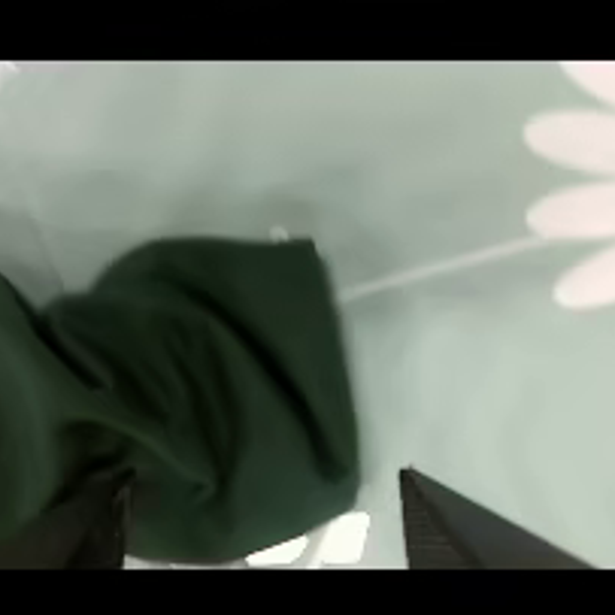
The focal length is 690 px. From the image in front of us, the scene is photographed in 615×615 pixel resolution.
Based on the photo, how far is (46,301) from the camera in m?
0.288

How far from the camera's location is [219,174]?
0.234 meters

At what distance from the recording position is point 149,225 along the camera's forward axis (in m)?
0.255

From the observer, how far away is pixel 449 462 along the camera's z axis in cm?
23.4

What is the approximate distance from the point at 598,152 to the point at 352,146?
0.216ft

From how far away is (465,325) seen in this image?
0.215 m

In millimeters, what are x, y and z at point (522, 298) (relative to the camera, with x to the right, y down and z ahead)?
(61, -2, 204)

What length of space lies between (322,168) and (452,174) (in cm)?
4.0

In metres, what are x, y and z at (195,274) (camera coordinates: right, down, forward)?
(-0.040, -0.012, 0.248)

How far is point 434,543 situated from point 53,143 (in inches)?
7.80

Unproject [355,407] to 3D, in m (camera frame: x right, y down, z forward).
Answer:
(0.017, 0.035, 0.244)

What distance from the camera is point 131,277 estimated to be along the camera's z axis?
0.855 ft

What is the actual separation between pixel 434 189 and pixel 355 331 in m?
0.054

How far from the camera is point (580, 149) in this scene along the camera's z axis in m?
0.184

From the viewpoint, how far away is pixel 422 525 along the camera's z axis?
0.175 metres

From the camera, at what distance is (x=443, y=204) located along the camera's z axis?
20.5 cm

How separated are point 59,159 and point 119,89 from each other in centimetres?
4.2

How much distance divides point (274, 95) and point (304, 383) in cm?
9.5
